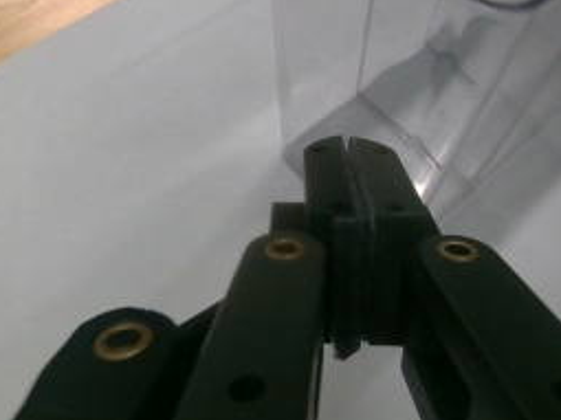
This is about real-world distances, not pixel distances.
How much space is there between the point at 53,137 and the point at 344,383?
0.462 feet

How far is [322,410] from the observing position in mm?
138

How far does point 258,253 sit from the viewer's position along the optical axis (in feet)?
0.266

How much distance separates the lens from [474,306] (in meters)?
0.066

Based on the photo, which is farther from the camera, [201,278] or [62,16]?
[62,16]

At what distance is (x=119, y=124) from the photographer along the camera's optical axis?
191 mm

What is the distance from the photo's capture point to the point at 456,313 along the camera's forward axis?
0.214 ft

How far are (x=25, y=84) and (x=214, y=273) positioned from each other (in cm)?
11.6

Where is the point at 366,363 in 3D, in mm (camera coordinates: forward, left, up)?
(144, -26, -47)

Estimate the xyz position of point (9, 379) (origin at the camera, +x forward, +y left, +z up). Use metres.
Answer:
(0.148, 0.082, -0.052)

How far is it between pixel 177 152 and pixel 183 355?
0.125 metres

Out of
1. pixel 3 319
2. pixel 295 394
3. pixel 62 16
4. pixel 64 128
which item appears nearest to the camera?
pixel 295 394

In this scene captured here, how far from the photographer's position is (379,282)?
0.086m

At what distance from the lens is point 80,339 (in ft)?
0.218

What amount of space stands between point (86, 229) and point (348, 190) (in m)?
0.109

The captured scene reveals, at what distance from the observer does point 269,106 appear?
192mm

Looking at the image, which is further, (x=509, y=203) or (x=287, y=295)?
(x=509, y=203)

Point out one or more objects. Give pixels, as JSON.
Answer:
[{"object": "box", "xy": [419, 60]}]
